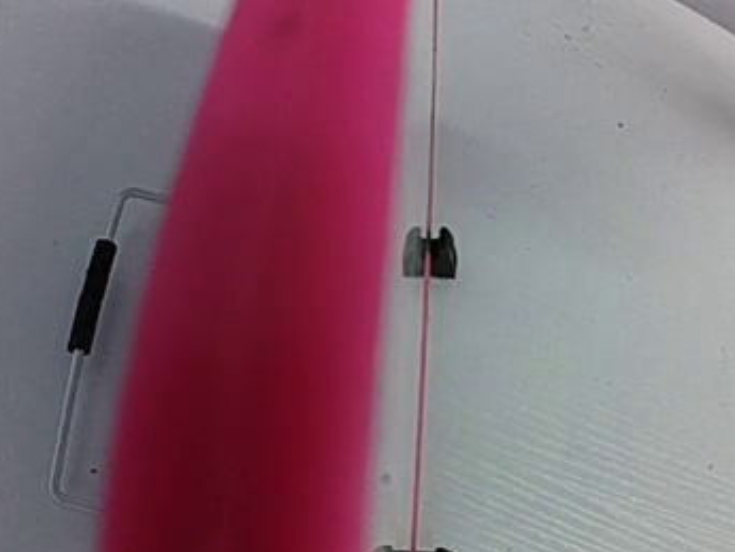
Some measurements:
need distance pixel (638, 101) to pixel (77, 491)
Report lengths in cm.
44.6 centimeters

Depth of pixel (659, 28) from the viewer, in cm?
56.5 centimeters

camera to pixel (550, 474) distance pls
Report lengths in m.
0.328 meters

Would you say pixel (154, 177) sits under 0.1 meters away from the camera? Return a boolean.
false

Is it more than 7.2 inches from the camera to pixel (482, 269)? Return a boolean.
true

